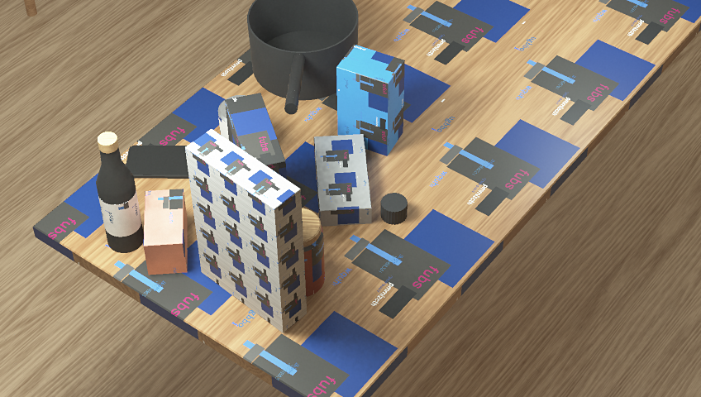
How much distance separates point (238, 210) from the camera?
206.7cm

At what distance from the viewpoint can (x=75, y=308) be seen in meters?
3.17

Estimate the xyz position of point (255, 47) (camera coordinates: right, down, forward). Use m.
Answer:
(-0.169, -0.269, 2.525)

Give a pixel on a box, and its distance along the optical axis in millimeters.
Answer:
[371, 98], 2376 millimeters

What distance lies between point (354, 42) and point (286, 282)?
59.2 cm

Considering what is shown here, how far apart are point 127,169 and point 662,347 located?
139.3 centimetres

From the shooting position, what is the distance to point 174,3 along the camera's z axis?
391.4cm

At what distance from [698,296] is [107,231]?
1.48 meters

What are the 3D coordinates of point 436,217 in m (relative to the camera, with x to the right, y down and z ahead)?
(0.142, 0.031, 2.358)

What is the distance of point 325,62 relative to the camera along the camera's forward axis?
2502mm

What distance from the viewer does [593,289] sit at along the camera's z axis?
3197 millimetres

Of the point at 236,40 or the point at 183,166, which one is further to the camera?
the point at 236,40

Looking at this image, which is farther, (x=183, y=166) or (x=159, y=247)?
(x=183, y=166)

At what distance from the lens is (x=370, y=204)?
2.33m

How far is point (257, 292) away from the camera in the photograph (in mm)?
2175

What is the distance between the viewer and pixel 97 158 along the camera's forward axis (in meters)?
3.50

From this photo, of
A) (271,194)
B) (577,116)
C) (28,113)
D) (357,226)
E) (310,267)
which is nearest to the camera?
(271,194)

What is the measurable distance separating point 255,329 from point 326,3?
71.8 centimetres
